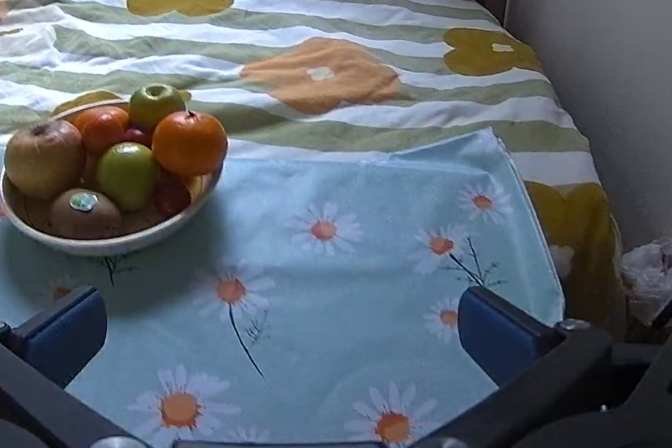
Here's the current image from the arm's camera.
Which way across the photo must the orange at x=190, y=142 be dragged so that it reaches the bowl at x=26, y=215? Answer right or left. left
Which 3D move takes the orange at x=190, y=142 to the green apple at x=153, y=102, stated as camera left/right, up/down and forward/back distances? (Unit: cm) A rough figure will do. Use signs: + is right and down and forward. -4, -4, +4
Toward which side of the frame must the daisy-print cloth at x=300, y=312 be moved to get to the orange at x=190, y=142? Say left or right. left
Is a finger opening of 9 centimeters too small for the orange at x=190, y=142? No.
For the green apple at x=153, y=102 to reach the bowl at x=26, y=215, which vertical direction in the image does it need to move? down
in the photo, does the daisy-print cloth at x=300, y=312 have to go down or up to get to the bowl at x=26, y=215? up
